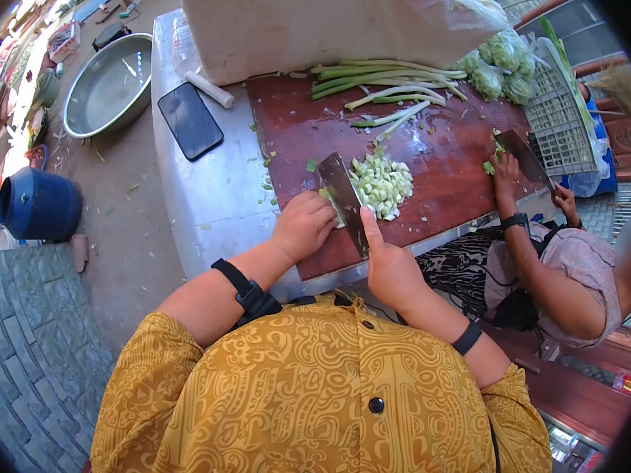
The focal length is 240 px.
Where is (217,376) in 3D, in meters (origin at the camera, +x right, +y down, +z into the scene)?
(-0.072, 0.105, 0.148)

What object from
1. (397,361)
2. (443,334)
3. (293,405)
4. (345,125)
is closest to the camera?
(293,405)

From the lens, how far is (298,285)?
418 millimetres

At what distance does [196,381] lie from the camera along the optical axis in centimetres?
14.2

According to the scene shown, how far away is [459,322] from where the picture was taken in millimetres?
257

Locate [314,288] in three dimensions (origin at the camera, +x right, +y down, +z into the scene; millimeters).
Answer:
(-1, 93, 424)

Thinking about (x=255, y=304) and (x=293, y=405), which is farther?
(x=255, y=304)

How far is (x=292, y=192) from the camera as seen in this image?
40.6 centimetres

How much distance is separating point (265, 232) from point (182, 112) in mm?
276

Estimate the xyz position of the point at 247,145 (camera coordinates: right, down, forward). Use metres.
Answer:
(-0.118, -0.161, 0.394)

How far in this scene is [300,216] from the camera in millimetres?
347

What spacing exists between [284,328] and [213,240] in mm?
256

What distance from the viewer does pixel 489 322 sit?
1.767 feet

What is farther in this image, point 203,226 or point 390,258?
point 203,226

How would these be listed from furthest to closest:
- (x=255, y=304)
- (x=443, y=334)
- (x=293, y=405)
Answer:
1. (x=255, y=304)
2. (x=443, y=334)
3. (x=293, y=405)

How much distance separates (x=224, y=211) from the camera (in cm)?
38.6

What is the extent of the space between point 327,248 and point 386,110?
0.314m

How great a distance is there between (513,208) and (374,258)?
0.446m

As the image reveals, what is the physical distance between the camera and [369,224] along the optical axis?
1.059 feet

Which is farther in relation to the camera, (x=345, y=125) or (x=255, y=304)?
(x=345, y=125)

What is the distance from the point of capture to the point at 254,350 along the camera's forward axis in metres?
0.163

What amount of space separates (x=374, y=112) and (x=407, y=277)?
0.336 m

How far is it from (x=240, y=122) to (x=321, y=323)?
372 mm
